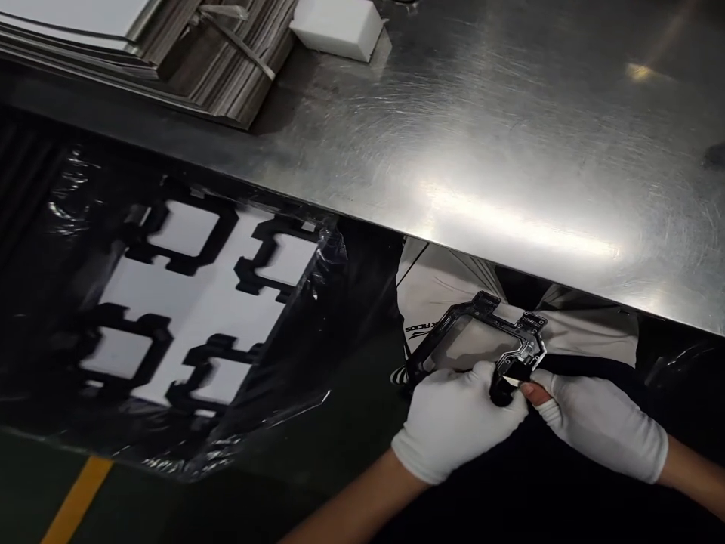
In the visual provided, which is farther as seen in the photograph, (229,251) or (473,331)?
(229,251)

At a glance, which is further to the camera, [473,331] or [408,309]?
[408,309]

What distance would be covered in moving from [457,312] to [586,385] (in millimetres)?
182

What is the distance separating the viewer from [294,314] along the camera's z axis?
450 millimetres

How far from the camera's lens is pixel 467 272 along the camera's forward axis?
0.369 meters

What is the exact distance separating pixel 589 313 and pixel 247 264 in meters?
0.589

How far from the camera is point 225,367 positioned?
63.3 cm

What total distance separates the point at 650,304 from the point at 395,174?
0.976 feet

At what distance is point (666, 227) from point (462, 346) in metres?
0.331

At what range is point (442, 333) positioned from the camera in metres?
0.318

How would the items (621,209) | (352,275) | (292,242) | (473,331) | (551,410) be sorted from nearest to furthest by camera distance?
1. (621,209)
2. (551,410)
3. (473,331)
4. (352,275)
5. (292,242)

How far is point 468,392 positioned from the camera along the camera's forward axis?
0.755 feet

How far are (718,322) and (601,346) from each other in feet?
0.582

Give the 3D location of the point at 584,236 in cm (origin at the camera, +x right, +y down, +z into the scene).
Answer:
(18.6, -4.4, 16.8)

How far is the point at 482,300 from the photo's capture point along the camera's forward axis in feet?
0.958

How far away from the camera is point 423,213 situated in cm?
24.0

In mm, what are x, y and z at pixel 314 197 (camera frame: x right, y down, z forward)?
(-40, -93, 291)

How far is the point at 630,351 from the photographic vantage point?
0.262 metres

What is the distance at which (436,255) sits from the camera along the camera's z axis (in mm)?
376

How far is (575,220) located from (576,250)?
38mm

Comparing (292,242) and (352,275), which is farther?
(292,242)

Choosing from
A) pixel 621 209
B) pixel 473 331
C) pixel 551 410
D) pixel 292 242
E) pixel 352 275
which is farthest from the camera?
pixel 292 242

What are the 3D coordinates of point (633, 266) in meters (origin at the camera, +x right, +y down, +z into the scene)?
(0.229, -0.007, 0.146)
